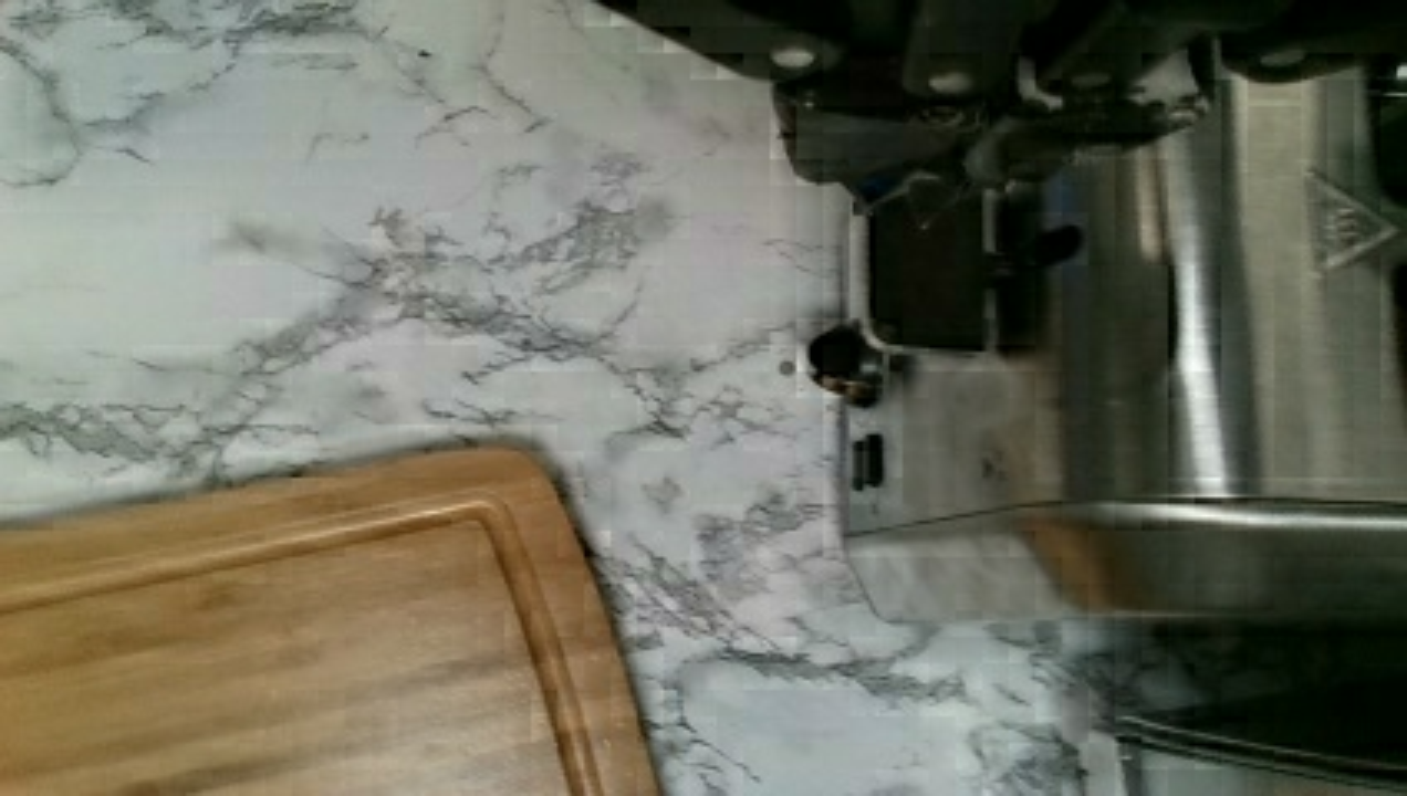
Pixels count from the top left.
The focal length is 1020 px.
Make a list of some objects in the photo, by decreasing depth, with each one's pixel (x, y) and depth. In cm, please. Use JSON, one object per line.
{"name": "wooden cutting board", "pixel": [426, 621], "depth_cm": 32.1}
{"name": "stainless steel toaster", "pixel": [1206, 416], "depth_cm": 19.5}

